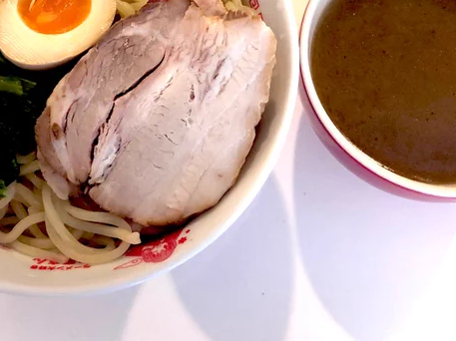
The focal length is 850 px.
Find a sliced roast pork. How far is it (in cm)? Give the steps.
Location: (160, 109)
Edge pixels: (62, 196), (251, 17)
Size in pixels = sqrt((251 - 62)**2 + (196 - 17)**2) = 260 px
True size ~ 11.1 cm
Depth = focal length * true size / size in pixels = 850 * 11.1 / 260 = 36.3 cm
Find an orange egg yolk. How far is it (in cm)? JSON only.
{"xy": [56, 3], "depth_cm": 37.8}
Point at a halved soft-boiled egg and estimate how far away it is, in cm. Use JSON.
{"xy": [55, 14], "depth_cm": 37.7}
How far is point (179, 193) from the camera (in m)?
0.359
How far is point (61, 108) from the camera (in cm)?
36.1
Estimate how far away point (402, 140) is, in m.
0.378
